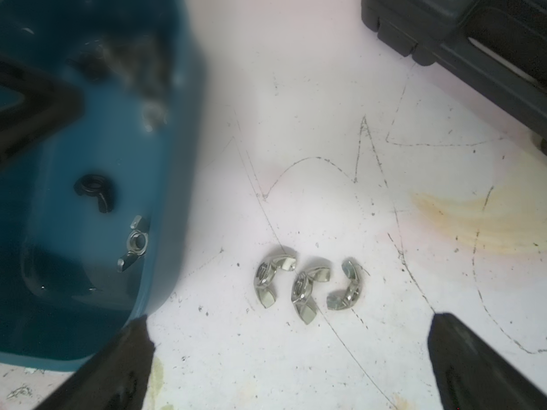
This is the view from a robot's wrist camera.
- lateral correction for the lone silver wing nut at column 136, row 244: 12.5 cm left.
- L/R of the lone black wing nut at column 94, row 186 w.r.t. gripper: Left.
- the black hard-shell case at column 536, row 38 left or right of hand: Right.
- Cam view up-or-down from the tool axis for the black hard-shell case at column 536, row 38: Up.
